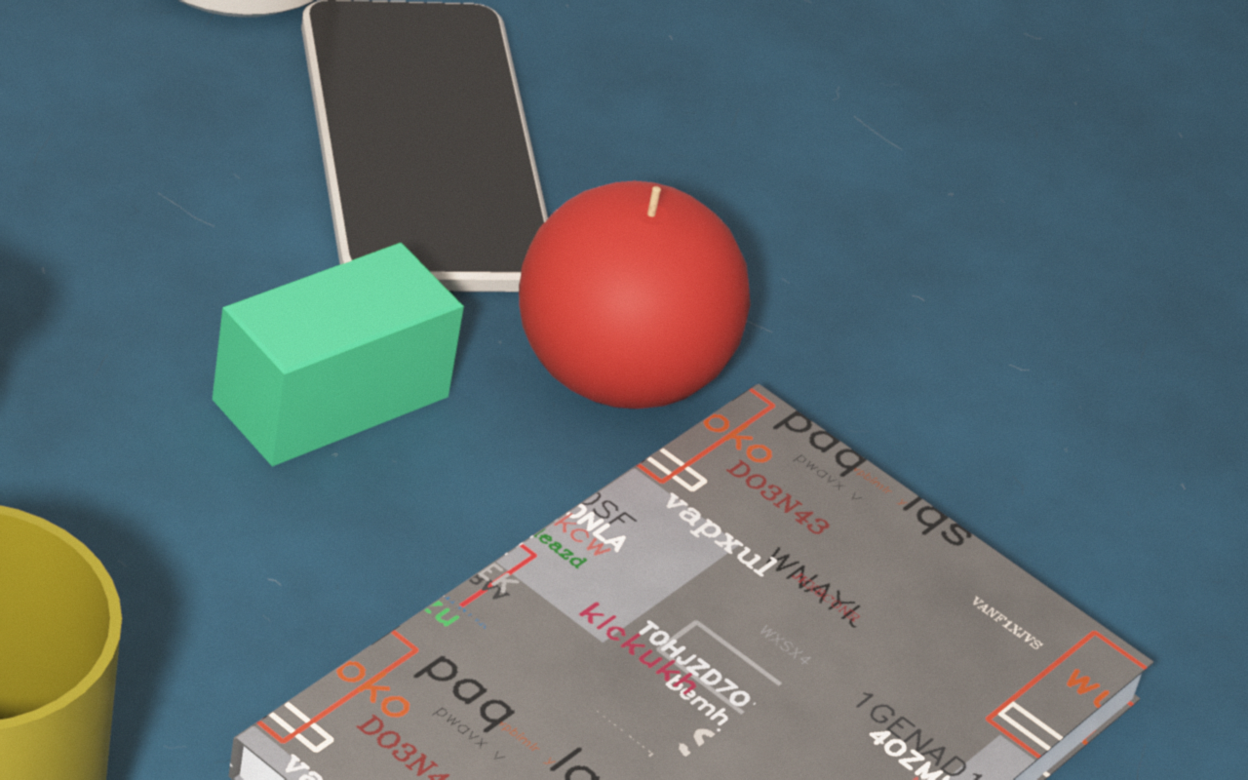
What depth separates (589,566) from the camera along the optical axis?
113.4 centimetres

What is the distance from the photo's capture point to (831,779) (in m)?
1.086

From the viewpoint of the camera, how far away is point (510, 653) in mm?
1102

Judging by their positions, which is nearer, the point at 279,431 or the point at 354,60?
the point at 279,431

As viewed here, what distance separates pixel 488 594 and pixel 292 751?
8.8 cm

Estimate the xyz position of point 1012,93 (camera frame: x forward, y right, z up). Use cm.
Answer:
(137.2, 14.1, 10.8)

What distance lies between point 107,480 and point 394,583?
0.094 m

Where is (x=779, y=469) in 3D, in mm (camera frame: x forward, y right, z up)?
(1179, 48, -25)

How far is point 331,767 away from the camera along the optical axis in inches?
41.70

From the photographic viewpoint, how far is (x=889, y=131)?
1.344m

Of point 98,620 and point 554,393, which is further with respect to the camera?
point 554,393

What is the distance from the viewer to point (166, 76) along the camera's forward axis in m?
1.302

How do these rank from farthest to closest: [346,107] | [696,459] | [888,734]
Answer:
1. [346,107]
2. [696,459]
3. [888,734]

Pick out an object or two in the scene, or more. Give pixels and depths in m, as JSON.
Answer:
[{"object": "phone", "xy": [424, 136], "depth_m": 1.287}]

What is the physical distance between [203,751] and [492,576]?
104 millimetres

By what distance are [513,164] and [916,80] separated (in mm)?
171

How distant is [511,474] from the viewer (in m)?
1.184

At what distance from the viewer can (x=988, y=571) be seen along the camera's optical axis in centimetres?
115.9
